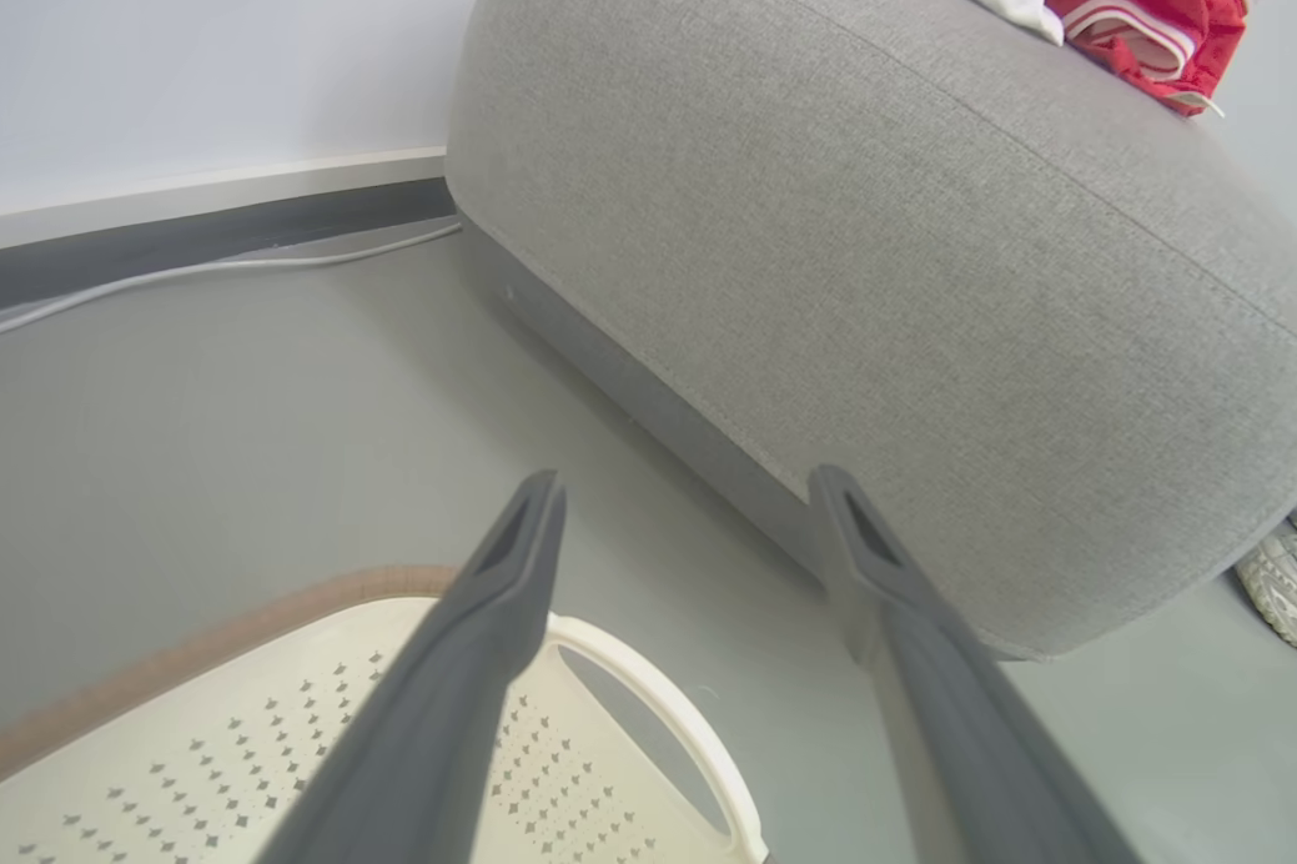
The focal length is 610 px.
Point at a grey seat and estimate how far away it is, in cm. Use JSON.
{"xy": [899, 241], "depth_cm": 30.0}
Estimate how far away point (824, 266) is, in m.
0.324
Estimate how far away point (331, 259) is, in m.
0.549
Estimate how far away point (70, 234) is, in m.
0.406
